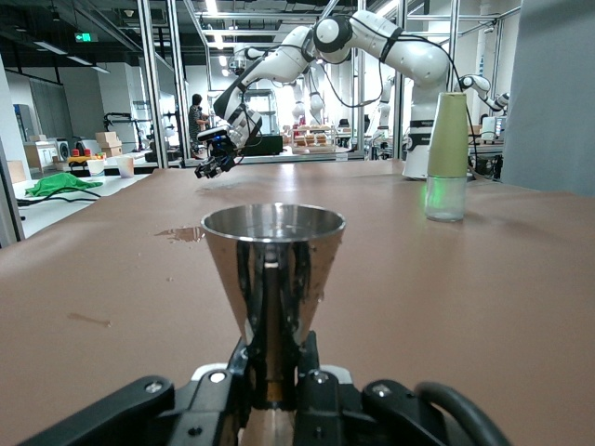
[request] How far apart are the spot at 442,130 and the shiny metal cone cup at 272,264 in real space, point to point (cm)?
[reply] 63.9
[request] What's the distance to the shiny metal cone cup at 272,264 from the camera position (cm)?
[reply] 10.0
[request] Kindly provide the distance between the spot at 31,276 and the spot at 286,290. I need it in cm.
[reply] 52.0
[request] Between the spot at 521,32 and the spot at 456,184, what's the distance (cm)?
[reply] 157.1
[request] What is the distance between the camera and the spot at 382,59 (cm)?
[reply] 104.2
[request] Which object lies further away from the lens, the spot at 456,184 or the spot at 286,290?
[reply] spot at 456,184
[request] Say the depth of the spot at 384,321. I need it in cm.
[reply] 34.6
